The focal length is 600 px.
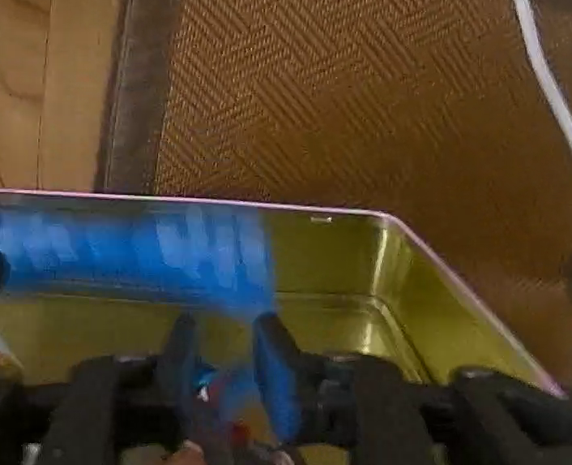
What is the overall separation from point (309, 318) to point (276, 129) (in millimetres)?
118

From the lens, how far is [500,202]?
0.396m

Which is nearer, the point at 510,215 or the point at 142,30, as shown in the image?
the point at 142,30

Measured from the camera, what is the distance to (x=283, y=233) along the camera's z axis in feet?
1.196

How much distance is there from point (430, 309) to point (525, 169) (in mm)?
141

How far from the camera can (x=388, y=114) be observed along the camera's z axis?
1.169 feet

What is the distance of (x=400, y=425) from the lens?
0.077 metres

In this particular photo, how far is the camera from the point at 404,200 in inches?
15.02

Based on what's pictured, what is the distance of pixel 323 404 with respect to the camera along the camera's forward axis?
0.095 m

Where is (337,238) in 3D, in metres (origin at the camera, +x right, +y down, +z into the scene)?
(0.031, 0.004, 0.369)

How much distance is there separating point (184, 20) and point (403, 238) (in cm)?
17.6

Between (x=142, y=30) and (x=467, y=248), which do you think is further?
(x=467, y=248)

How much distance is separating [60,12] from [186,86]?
0.088 meters

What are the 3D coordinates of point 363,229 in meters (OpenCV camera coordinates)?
(0.047, -0.002, 0.367)

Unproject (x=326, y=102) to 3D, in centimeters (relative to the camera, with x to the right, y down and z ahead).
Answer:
(2.4, -7.5, 34.6)

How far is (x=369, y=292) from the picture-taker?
1.251ft

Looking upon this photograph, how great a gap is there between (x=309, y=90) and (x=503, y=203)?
15.9 centimetres

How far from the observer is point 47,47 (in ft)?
1.060

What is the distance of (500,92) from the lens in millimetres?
365

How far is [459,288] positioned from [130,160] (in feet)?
0.652
